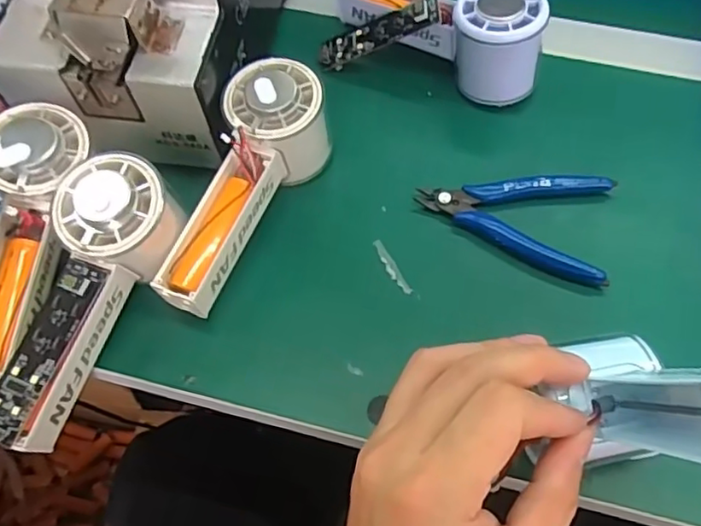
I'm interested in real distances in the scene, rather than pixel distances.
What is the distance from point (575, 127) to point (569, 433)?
0.817 feet

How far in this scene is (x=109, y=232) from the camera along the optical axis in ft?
1.05

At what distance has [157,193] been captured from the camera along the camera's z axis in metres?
0.32

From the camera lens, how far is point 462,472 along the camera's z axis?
214 millimetres

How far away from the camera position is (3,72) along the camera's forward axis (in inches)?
13.68

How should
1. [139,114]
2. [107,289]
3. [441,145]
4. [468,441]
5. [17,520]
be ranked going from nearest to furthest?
[468,441]
[107,289]
[139,114]
[441,145]
[17,520]

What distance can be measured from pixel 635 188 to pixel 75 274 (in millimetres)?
331

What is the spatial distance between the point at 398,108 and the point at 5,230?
0.807 feet

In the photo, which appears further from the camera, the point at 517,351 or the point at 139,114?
the point at 139,114

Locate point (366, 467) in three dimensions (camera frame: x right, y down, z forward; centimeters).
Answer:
(0.6, 7.8, 23.5)

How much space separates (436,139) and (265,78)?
0.395 ft

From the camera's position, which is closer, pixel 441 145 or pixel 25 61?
pixel 25 61

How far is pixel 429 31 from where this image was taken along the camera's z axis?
0.41m

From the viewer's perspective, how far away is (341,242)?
0.37 meters

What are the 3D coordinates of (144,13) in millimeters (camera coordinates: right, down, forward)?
(-108, -132, 335)

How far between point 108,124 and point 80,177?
69mm

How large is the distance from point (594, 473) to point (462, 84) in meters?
0.26

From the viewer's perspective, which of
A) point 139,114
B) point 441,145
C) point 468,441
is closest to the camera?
point 468,441

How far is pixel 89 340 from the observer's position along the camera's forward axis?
0.33 m

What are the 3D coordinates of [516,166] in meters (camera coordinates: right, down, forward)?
(0.109, -0.063, 0.404)

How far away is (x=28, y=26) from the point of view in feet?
1.17

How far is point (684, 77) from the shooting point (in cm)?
43.3

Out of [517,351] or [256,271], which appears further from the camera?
[256,271]
